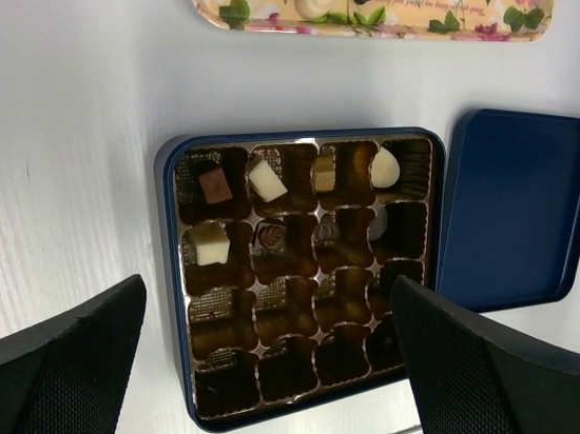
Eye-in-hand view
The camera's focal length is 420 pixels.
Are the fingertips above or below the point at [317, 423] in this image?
In the image, the fingertips are above the point at [317, 423].

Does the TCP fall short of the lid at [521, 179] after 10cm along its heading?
yes

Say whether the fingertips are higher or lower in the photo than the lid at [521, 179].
The fingertips are lower in the photo.

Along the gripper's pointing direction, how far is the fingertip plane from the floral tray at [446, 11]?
The forward distance from the fingertips along the gripper's axis to the floral tray at [446, 11] is 9.7in.

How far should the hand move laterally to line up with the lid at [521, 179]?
The off-center distance of the lid at [521, 179] from the gripper centerline is 9.2in right.

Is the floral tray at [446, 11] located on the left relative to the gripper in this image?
no

